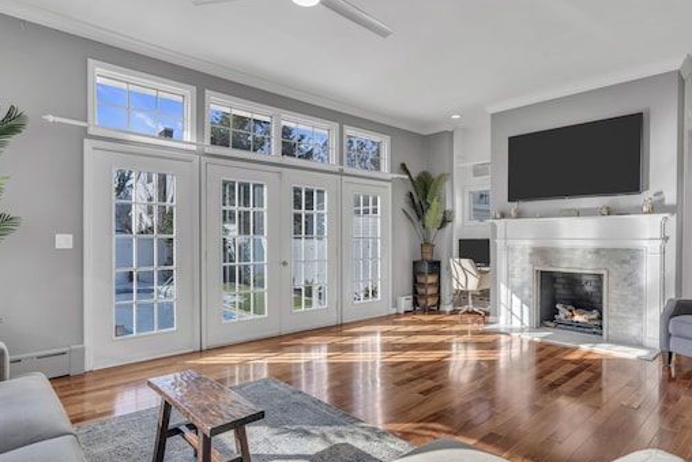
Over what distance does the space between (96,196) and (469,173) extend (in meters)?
4.90

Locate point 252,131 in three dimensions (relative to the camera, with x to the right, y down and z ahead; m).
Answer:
(-1.05, -1.13, 4.84)

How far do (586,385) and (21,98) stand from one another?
16.3 ft

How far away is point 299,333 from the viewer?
16.4 feet

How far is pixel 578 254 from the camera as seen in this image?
463 cm

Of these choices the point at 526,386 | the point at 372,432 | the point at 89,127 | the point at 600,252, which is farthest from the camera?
the point at 600,252

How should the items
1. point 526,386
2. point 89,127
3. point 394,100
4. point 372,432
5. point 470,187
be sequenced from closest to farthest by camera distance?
point 372,432 < point 526,386 < point 89,127 < point 394,100 < point 470,187

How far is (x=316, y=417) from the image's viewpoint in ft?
8.49

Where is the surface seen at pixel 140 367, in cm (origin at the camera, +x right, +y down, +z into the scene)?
(-180, 121, 371)

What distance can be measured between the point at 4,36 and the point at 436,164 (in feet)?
17.2

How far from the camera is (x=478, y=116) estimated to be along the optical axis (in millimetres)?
5949

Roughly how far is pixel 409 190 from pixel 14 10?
4856 mm

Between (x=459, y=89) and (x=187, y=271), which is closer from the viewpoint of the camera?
(x=187, y=271)

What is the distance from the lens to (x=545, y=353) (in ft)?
13.0

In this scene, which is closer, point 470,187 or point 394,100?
point 394,100

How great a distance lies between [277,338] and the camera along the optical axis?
15.5ft

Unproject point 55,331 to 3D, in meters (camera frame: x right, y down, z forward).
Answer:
(-2.37, 0.83, 3.49)

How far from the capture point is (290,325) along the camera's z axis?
500 centimetres

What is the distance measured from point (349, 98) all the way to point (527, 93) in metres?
2.19

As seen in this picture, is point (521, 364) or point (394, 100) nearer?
point (521, 364)

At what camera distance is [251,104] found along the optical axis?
475cm

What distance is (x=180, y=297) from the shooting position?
13.6 feet

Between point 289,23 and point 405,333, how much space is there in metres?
3.46
